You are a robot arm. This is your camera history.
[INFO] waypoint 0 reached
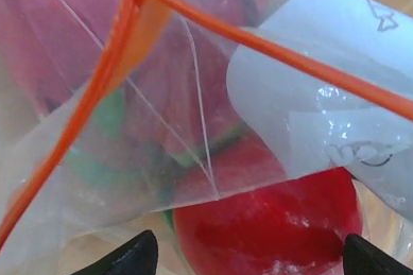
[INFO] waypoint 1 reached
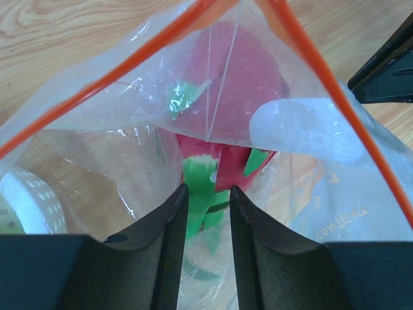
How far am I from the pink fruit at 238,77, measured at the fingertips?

about 8 cm

